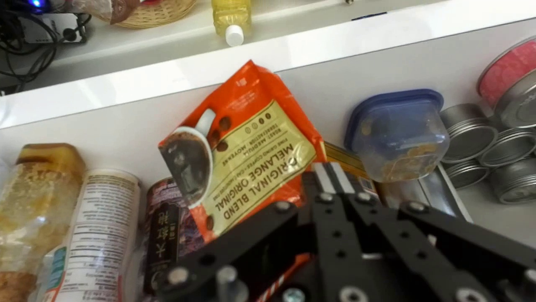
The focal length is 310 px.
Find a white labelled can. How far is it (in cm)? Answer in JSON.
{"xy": [104, 234], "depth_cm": 25.1}
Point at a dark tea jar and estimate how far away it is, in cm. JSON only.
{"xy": [167, 226], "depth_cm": 28.6}
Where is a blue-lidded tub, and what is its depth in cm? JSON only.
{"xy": [398, 134], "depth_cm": 23.5}
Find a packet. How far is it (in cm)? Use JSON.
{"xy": [251, 151], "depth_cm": 20.2}
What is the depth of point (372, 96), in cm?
24.7
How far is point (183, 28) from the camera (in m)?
0.61
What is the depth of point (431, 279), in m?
0.08
